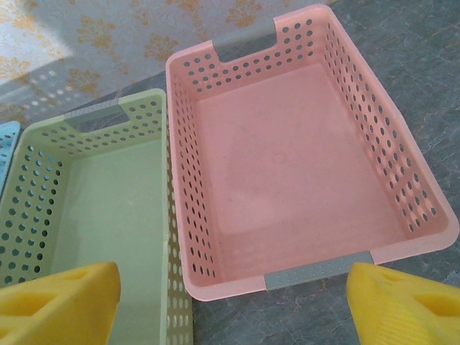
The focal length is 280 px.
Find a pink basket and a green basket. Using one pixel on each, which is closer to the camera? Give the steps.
Pink basket: pixel (304, 179), depth: about 32.5 cm
Green basket: pixel (88, 198), depth: about 39.2 cm
Depths: 32.5 < 39.2
Answer: pink basket
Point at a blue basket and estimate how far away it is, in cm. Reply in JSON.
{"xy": [10, 129], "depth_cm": 39.5}
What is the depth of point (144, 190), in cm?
37.4
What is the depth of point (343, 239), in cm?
28.6
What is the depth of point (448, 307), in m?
0.069
